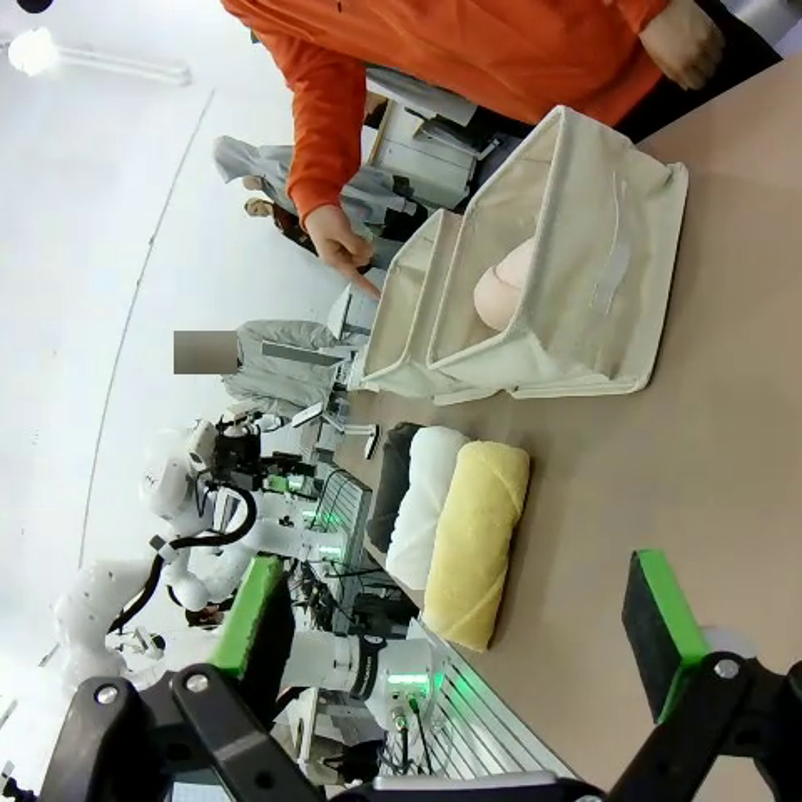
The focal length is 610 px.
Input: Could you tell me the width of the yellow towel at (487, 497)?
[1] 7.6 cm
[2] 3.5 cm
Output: 1
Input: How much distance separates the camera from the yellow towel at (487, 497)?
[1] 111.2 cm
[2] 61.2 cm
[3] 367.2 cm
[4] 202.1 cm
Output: 2
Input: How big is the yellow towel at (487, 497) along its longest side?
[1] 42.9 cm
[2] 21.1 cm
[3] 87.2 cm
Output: 2
